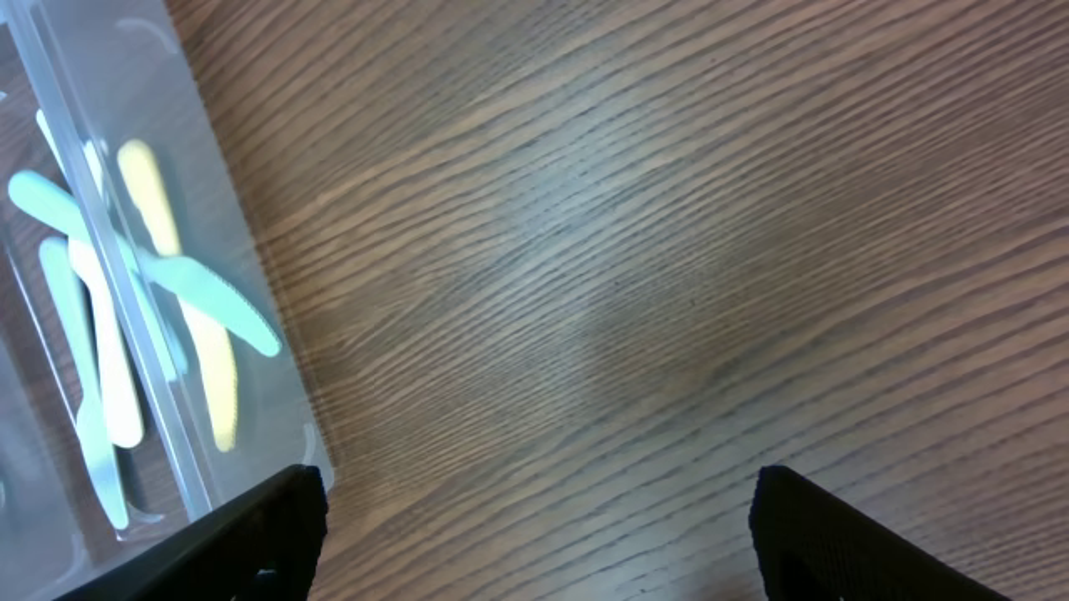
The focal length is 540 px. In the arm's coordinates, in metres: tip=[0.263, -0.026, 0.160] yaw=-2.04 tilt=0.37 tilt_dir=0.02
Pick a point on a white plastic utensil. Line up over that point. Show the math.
White plastic utensil: at (124, 423)
Spot straight below the gripper: (594, 336)
Offset right in the picture: about -0.268 m
Offset up in the picture: about -0.061 m
Picture right, in the arm's axes = (cos(yaw), sin(yaw)) = (cos(-2.04), sin(-2.04)) = (-0.452, -0.892)
Picture up, in the arm's axes = (-sin(yaw), cos(yaw)) = (0.892, -0.452)
Move = offset right * picture right + offset up * picture up = -0.268 * (-0.452, -0.892) + (-0.061) * (0.892, -0.452) = (0.067, 0.267) m
New position = tip + move = (0.263, -0.026) + (0.067, 0.267) = (0.330, 0.241) m
Distance to move = sqrt(0.067^2 + 0.267^2) = 0.275 m
Lined up before moving (within 0.02 m)? 0.275 >= 0.02, so no
